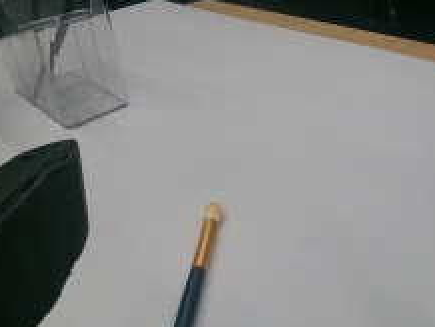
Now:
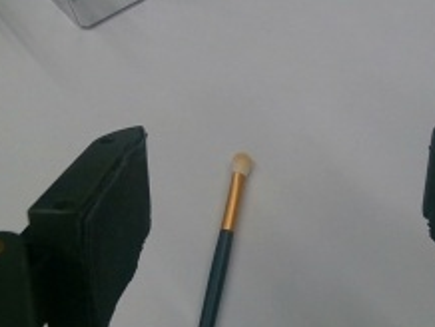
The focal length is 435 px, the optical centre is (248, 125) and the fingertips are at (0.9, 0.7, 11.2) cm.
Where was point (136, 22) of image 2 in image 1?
[118, 121]
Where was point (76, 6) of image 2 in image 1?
[64, 112]
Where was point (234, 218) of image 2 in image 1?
[205, 257]
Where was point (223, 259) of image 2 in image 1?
[193, 291]
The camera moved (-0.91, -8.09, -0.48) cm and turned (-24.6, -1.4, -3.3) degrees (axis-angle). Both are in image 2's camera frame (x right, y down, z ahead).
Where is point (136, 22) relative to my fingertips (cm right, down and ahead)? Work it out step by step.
In image 1: (118, 121)
Lens distortion: small
Without the rotation = (118, 121) rotated by (24.6, 1.4, 3.3) degrees = (123, -87)
Disparity in y = -87 − 22 = -109 px
Pixels from centre = -87 − 125 = -212 px
Depth = (focal length × move down − pixels from centre × move ahead) ÷ disparity = (435 × (-8.09) − (-212) × (-0.48)) ÷ (-109) = (-3519.15 − 101.76) ÷ (-109) = -3620.91 ÷ (-109) = 33.2 cm
Right of the camera = (x − centre x) × depth ÷ focal length = (136 − 248) × 33.2 ÷ 435 = -8.5 cm
Down from the camera = (y − centre y) × depth ÷ focal length = (22 − 125) × 33.2 ÷ 435 = -7.9 cm
Offset = (right, down, depth) − fingertips = (-8.5, -7.9, 33.2) − (0.9, 0.7, 11.2) = (-9.4, -8.6, 22.0) cm
Between the fingers? no
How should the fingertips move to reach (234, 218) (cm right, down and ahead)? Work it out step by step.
In image 1: (205, 257)
Lens distortion: small
Without the rotation = (205, 257) rotated by (24.6, 1.4, 3.3) degrees = (215, 64)
Disparity in y = 64 − 218 = -154 px
Pixels from centre = 64 − 125 = -61 px
Depth = (focal length × move down − pixels from centre × move ahead) ÷ disparity = (435 × (-8.09) − (-61) × (-0.48)) ÷ (-154) = (-3519.15 − 29.28) ÷ (-154) = -3548.43 ÷ (-154) = 23.0 cm
Right of the camera = (x − centre x) × depth ÷ focal length = (234 − 248) × 23.0 ÷ 435 = -0.7 cm
Down from the camera = (y − centre y) × depth ÷ focal length = (218 − 125) × 23.0 ÷ 435 = 4.9 cm
Offset = (right, down, depth) − fingertips = (-0.7, 4.9, 23.0) − (0.9, 0.7, 11.2) = (-1.6, 4.2, 11.8) cm
Between the fingers? no
